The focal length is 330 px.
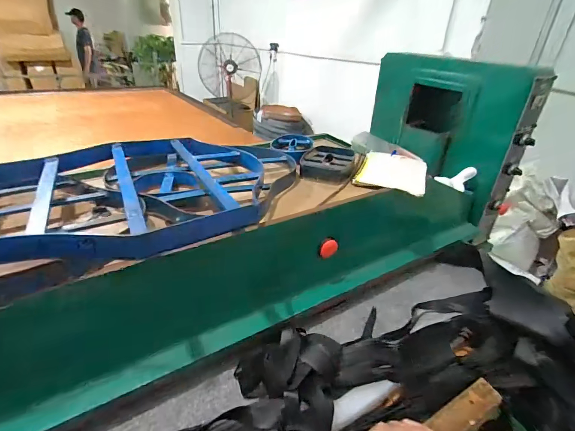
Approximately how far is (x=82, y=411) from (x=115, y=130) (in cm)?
200.3

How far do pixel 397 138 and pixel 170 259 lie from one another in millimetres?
801

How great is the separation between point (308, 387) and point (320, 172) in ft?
1.392

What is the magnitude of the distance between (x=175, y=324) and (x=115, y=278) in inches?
5.00

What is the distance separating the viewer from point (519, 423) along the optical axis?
24.49 inches

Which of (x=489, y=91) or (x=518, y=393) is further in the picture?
(x=489, y=91)

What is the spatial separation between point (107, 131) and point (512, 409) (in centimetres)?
236.0

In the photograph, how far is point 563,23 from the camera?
4.658 ft

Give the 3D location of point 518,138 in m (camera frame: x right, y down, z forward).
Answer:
(0.565, -0.189, 0.797)

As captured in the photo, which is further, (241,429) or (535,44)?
(535,44)

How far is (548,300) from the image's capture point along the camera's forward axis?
0.647 meters

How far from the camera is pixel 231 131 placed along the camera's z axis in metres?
2.049

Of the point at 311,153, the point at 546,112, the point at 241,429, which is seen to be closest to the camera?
the point at 241,429

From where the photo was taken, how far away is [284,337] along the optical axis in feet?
1.864

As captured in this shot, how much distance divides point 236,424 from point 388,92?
980mm

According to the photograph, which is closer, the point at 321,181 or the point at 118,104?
the point at 321,181

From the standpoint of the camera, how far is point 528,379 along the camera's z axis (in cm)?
58.7

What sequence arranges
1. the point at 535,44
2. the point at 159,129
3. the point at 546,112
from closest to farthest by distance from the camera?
1. the point at 535,44
2. the point at 159,129
3. the point at 546,112

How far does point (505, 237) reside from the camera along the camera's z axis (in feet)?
5.365

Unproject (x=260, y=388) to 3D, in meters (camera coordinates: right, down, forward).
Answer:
(-0.042, 0.275, 0.515)

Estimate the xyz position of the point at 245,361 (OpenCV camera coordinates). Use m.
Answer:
(-0.072, 0.249, 0.553)

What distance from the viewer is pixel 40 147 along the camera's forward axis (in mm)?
2083

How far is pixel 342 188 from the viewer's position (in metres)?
0.682
